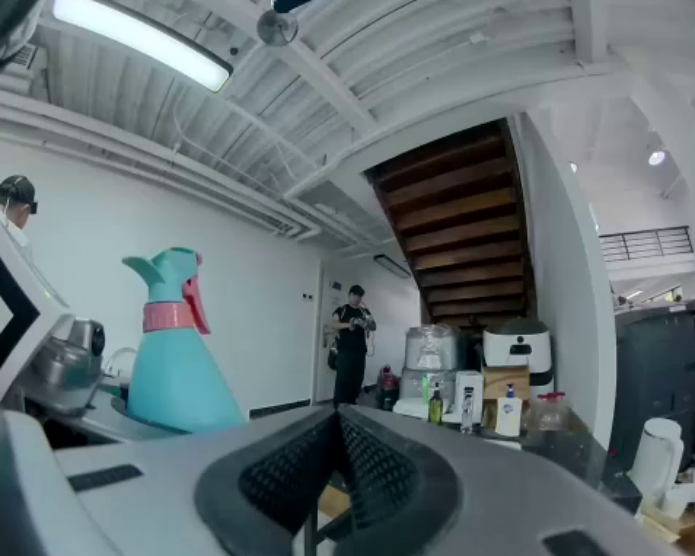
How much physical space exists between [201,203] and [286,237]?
1.115m

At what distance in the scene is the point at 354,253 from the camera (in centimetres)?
367.2

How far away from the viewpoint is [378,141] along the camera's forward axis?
1.546 meters

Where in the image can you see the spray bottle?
[178,354]

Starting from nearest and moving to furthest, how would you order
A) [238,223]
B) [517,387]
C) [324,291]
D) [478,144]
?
[517,387], [478,144], [238,223], [324,291]

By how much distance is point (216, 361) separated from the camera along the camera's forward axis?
6.146 feet

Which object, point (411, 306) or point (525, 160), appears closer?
point (525, 160)

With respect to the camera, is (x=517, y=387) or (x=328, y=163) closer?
(x=517, y=387)

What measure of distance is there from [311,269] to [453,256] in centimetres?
186.5

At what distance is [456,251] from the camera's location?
2265 mm

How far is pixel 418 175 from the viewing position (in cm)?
190.4

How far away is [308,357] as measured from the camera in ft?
9.105

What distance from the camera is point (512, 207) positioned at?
1.716 m

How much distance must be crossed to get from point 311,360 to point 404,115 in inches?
111.46

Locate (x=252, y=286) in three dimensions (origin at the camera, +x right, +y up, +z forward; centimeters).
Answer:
(-106.6, -7.9, 236.0)

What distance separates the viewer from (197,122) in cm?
147.3

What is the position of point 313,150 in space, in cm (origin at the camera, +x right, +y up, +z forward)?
(-30.7, 119.8, 192.4)

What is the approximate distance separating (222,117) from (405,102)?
4.767 ft
